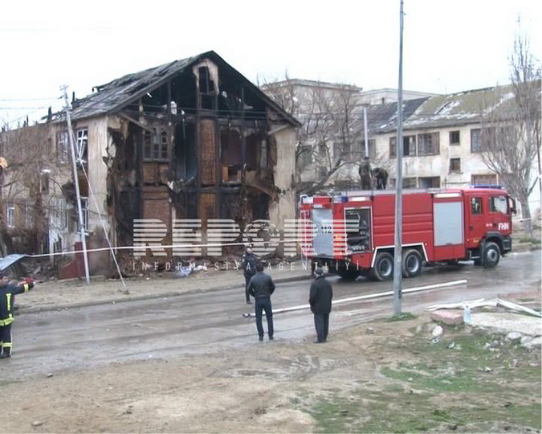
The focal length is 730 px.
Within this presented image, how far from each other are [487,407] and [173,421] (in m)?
3.87

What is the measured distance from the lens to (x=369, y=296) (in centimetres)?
2103

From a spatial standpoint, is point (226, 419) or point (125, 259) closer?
point (226, 419)

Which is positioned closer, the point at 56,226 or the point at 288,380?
the point at 288,380

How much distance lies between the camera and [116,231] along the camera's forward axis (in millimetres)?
28266

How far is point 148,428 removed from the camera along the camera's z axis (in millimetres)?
8328

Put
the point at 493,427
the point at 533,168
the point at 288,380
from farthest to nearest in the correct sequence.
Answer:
1. the point at 533,168
2. the point at 288,380
3. the point at 493,427

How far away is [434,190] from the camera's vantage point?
2573 centimetres

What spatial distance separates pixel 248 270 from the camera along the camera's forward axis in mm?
19547

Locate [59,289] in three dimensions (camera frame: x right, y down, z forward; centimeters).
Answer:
(-725, 248, 2491)

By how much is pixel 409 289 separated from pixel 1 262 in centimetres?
1205

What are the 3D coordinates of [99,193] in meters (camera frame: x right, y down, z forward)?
(-6.70, -0.93, 28.53)

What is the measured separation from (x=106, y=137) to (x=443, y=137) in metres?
26.6

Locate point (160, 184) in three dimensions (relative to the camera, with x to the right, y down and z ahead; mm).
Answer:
(-4445, -1314, 29438)

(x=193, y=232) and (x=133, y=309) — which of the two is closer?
(x=133, y=309)

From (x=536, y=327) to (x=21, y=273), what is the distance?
21774mm

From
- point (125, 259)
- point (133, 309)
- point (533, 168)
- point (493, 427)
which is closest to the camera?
point (493, 427)

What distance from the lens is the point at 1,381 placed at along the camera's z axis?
1171cm

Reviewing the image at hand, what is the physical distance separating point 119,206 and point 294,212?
28.1 feet

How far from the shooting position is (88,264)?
28.2 m

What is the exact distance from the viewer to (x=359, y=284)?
24.1 metres

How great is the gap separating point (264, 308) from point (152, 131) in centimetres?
1571

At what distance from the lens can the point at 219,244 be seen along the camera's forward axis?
1193 inches
